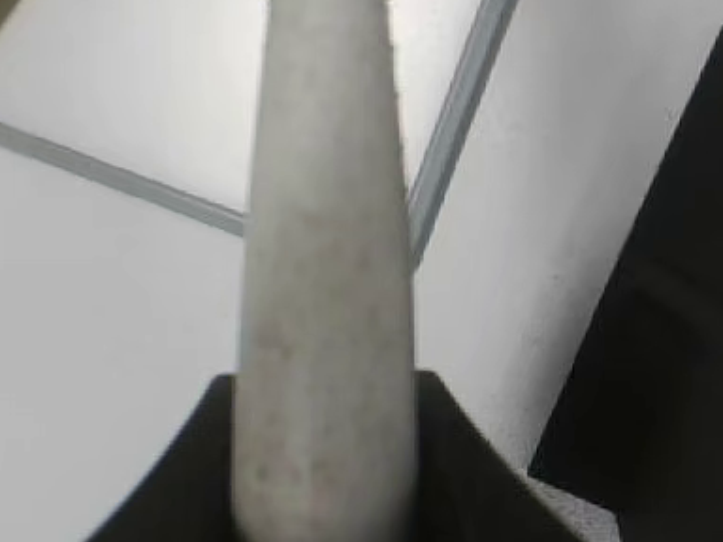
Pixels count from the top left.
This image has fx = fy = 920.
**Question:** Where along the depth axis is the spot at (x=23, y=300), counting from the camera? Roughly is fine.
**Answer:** 34 cm.

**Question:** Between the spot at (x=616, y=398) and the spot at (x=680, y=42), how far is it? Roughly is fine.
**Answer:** 11 cm.

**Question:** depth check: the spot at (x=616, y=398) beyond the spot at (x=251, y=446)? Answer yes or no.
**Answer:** Yes.

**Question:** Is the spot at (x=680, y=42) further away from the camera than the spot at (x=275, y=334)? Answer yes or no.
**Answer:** Yes.

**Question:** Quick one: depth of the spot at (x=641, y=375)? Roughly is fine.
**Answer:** 30 cm.

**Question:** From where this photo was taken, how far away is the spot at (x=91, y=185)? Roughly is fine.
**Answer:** 33 cm.

